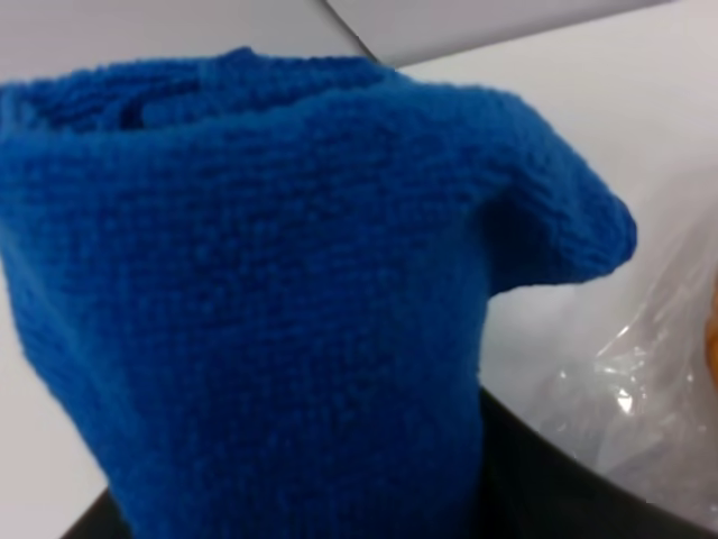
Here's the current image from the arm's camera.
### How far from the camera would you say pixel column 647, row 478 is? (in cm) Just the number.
17.6

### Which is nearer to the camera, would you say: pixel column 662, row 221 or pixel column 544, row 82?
pixel column 662, row 221

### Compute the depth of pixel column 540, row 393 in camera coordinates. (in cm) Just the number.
19.7

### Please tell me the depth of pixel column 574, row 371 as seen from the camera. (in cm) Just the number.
19.4

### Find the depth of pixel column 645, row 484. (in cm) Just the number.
17.6

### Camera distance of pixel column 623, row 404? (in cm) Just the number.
18.5

